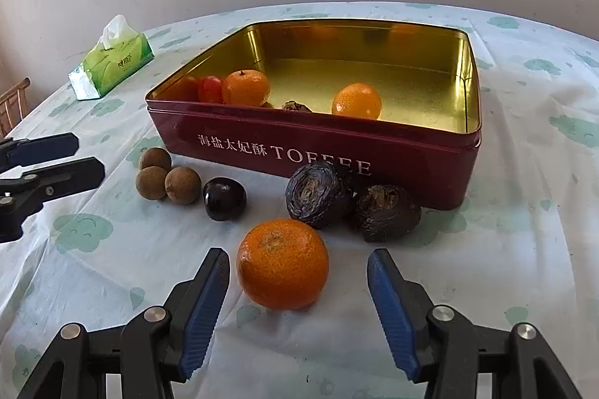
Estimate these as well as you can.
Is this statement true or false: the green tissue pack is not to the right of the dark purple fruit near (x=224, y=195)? true
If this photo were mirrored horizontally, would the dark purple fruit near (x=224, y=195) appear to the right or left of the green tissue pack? left
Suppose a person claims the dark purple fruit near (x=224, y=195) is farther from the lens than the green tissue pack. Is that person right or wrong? wrong
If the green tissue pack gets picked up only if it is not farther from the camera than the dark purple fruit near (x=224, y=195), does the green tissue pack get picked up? no
